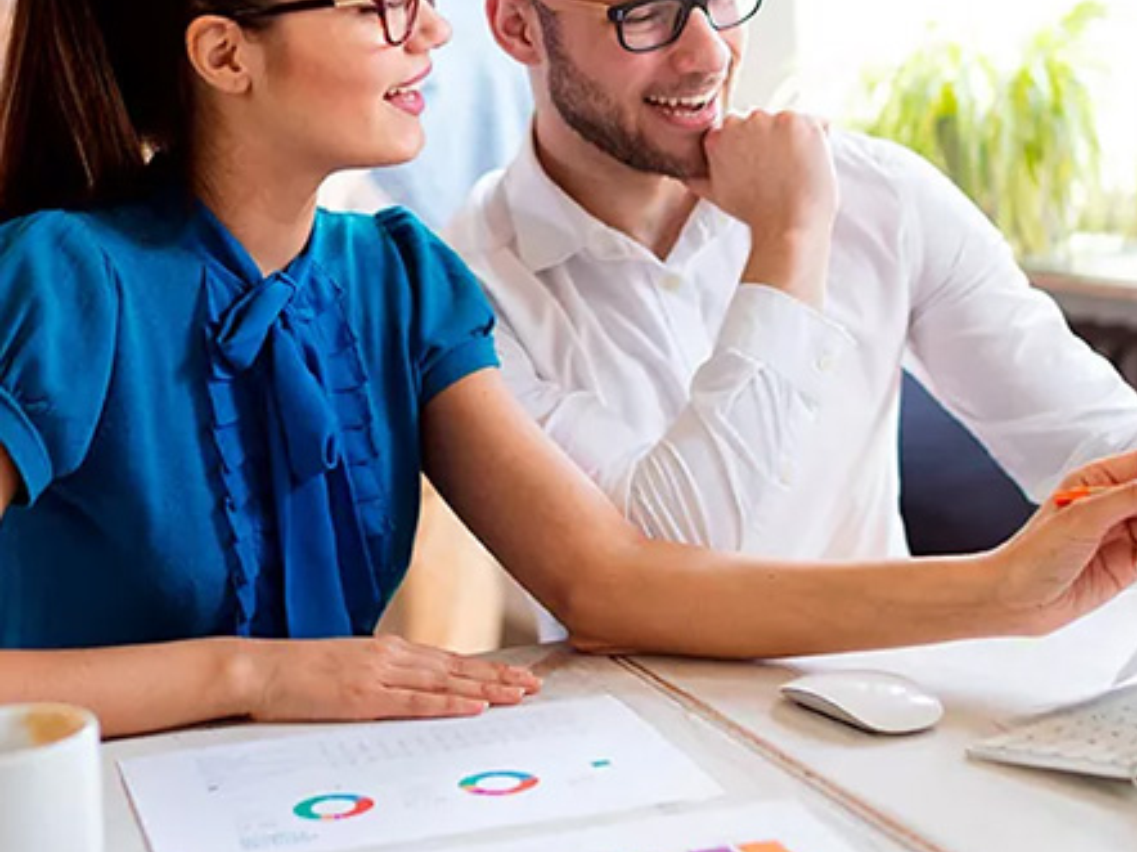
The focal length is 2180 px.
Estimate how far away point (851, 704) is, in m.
1.31
